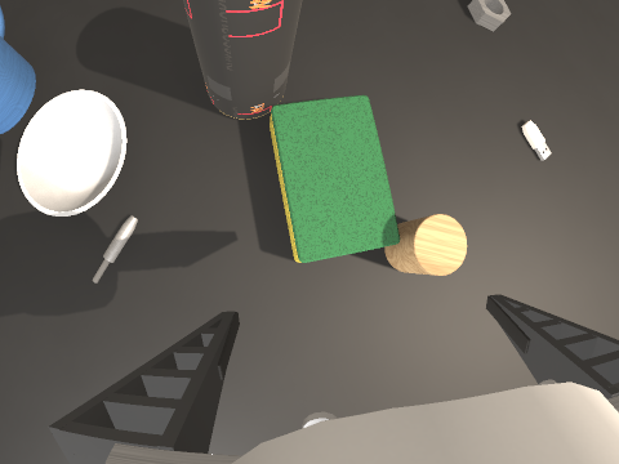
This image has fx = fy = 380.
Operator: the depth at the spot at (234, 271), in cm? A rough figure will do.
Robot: Close to 23 cm.
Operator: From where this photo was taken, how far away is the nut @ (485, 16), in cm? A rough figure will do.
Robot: Roughly 26 cm from the viewpoint.
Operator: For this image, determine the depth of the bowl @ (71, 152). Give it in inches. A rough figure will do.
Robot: 9 in.
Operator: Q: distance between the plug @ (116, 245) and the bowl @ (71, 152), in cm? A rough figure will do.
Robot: Approximately 7 cm.
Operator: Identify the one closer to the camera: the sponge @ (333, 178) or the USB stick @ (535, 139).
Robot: Going with the sponge.
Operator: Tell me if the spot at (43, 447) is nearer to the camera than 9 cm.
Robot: No
